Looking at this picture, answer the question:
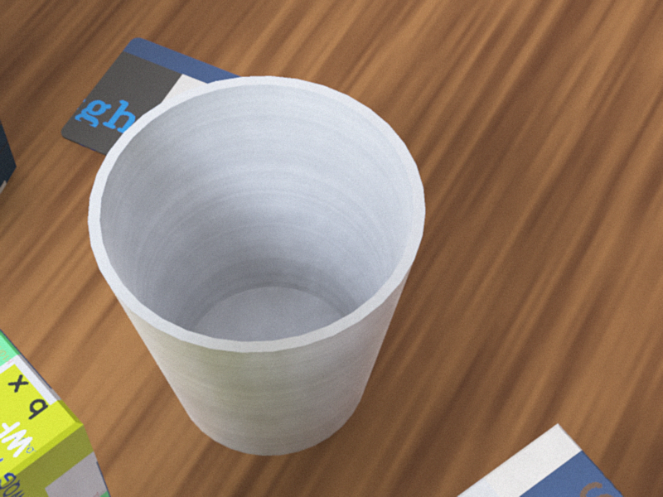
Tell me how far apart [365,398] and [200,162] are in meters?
0.094

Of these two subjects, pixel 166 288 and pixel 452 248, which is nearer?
pixel 166 288

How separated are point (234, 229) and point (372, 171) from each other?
5.9 cm

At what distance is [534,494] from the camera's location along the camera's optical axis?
12.92 inches

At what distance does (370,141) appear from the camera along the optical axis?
1.175 ft

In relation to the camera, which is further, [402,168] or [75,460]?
[402,168]

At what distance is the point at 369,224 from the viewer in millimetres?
379

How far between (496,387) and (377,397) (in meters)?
0.038

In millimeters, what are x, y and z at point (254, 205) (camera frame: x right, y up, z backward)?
(-24, 13, -397)

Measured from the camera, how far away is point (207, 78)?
1.578 ft

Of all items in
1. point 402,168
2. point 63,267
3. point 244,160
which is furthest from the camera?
point 63,267

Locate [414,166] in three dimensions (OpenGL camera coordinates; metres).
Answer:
(0.022, 0.022, -0.345)

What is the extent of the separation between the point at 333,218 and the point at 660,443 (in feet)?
0.407

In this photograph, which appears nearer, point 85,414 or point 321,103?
point 321,103

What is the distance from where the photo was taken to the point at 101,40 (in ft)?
1.616

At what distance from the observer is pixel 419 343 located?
16.52 inches

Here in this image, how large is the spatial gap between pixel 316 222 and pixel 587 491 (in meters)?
0.122

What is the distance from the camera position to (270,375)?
0.330m

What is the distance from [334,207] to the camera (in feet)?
1.275

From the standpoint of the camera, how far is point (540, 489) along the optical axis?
32.9cm

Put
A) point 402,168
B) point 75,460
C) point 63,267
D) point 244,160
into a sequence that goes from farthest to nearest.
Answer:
point 63,267 > point 244,160 > point 402,168 > point 75,460

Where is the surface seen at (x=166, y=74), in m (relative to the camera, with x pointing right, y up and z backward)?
(-0.062, 0.066, -0.482)

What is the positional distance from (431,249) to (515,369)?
5.3 centimetres
